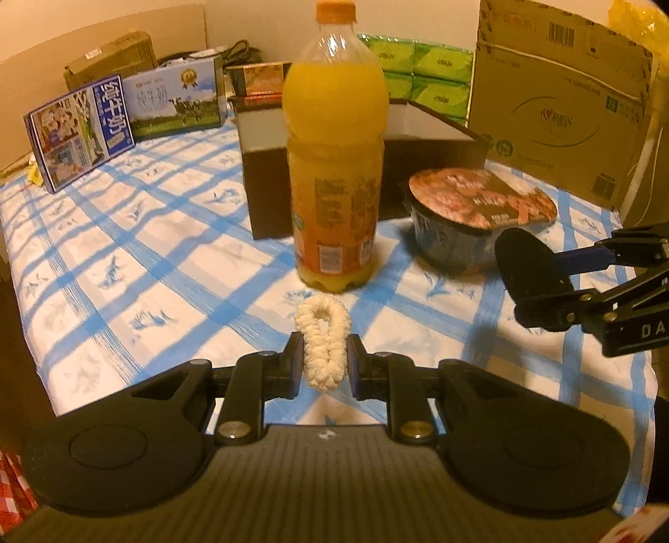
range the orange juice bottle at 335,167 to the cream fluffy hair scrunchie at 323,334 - 5.4 inches
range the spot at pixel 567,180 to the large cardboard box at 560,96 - 7.5 inches
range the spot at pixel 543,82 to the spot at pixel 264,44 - 54.1 inches
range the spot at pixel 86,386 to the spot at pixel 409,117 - 26.5 inches
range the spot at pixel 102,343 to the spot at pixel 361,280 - 11.4 inches
